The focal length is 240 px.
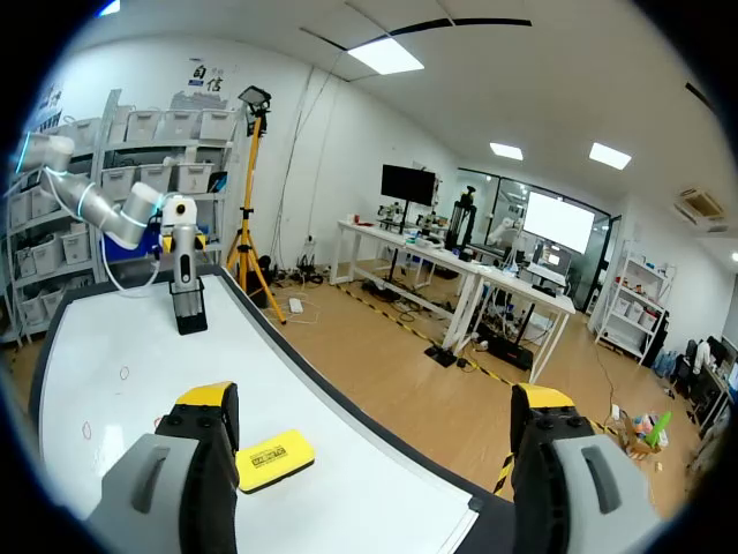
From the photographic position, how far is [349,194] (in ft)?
10.612

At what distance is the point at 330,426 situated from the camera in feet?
1.003

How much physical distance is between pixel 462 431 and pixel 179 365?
139.9 centimetres

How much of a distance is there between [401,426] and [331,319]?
1.170 m

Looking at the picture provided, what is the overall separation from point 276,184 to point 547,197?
105.38 inches

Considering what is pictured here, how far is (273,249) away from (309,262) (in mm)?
563

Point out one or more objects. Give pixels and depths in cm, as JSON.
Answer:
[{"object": "yellow block eraser", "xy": [275, 461], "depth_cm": 20.9}]

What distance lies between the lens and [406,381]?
60.35 inches

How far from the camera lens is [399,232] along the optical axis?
100.33 inches

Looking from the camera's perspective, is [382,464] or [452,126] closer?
[382,464]

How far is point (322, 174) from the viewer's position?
2787mm

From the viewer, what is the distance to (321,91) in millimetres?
2252

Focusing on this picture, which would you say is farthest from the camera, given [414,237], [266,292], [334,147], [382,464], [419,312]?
[334,147]

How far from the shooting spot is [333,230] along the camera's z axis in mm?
3249

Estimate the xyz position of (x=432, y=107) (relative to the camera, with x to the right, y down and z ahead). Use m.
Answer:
(0.885, -2.663, 2.943)

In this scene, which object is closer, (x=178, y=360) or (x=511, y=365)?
(x=178, y=360)

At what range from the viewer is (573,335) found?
8.552ft

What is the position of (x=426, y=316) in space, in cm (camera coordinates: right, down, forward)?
(54.0, 36.3, 252.0)
